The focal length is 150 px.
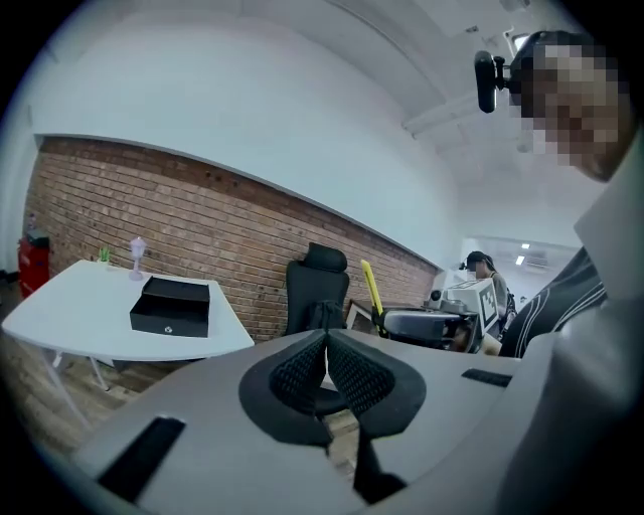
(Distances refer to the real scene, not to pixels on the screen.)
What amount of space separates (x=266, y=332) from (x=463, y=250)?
3.743 metres

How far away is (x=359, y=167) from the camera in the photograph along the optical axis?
43.13 inches

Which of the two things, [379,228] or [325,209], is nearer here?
[325,209]

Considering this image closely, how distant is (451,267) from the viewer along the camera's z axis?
223.2 cm

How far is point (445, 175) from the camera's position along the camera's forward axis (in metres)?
1.827

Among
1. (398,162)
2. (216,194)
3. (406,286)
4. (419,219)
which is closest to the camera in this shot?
(216,194)

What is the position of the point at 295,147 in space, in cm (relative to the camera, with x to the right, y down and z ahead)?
(-17.6, -70.9, 84.7)

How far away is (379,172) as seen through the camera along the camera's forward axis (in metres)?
1.200

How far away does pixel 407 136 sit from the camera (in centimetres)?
132.4

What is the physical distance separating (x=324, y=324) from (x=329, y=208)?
77.3 cm

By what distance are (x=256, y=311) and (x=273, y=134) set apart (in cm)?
119.6

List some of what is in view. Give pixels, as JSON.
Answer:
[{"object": "box", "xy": [170, 308]}]

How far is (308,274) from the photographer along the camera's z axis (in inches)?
37.48

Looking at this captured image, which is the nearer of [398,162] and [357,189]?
[357,189]

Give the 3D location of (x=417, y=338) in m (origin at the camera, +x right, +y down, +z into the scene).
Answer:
(0.111, 0.096, 0.149)

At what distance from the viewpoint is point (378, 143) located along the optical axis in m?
1.153

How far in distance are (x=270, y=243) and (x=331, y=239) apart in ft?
1.588

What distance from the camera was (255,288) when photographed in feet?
3.253
